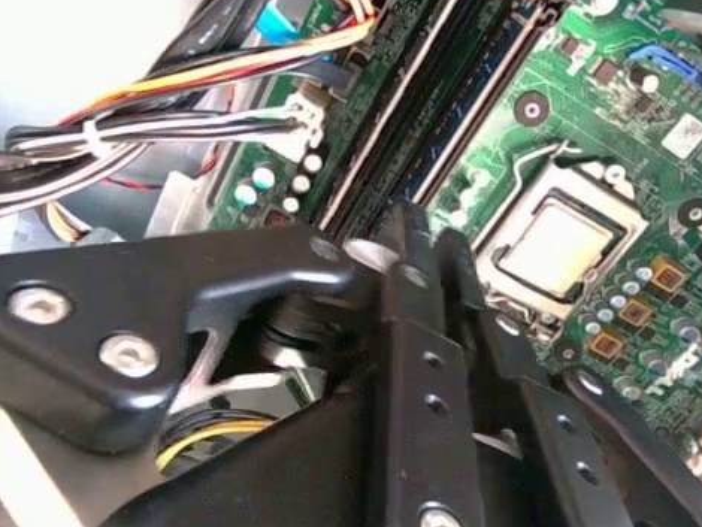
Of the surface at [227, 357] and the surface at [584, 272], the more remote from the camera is the surface at [584, 272].
